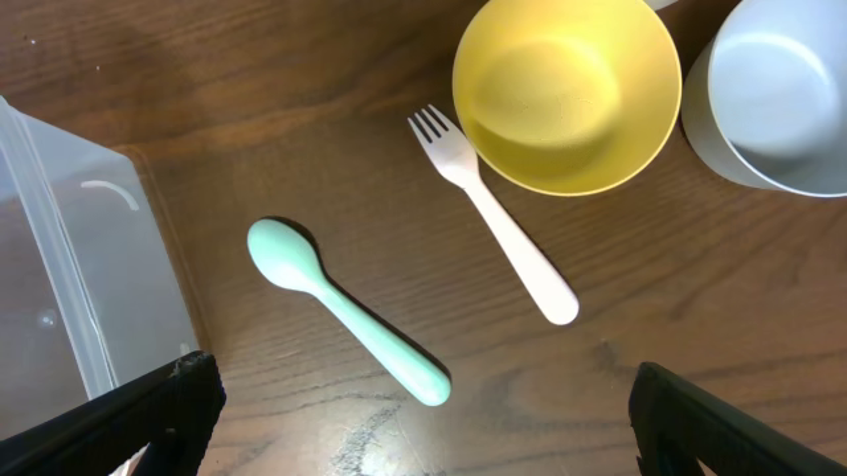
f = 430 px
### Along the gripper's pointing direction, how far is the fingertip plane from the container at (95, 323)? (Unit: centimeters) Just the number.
7.2

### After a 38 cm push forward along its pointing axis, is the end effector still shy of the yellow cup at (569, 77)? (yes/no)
No

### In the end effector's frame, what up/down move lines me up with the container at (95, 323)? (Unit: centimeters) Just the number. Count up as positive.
-3.5

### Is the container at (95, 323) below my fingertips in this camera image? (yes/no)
No

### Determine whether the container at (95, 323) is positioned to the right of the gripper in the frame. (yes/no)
No

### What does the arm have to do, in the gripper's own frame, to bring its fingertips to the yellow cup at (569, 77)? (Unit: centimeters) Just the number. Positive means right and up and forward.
(9.2, 5.1, 21.3)

